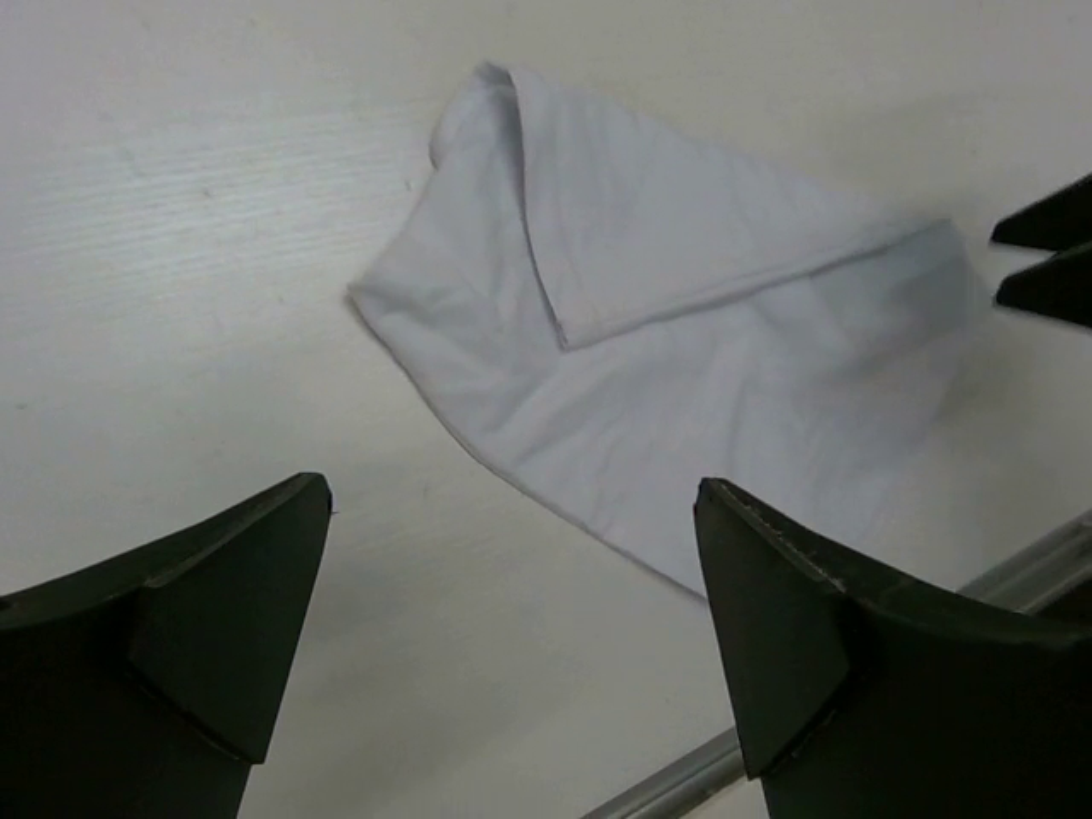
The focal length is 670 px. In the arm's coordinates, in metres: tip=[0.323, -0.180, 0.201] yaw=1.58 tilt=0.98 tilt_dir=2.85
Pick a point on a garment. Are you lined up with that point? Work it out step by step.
Garment: at (632, 307)
Going straight down, the gripper lands at: (367, 462)
Offset right in the image ≈ 0.141 m
Offset up in the image ≈ 0.083 m
Image right, in the arm's axes = (cos(yaw), sin(yaw)) = (cos(1.58), sin(1.58)) = (-0.009, 1.000)
Image up, in the arm's axes = (-sin(yaw), cos(yaw)) = (-1.000, -0.009)
Move = offset right × image right + offset up × image up = 0.141 × (-0.009, 1.000) + 0.083 × (-1.000, -0.009) = (-0.084, 0.140) m
New position = tip + move = (0.323, -0.180) + (-0.084, 0.140) = (0.239, -0.040) m
Distance to move = √((-0.084)² + 0.140²) = 0.163 m
Lined up (within 0.02 m)? 0.163 ≥ 0.02, so no
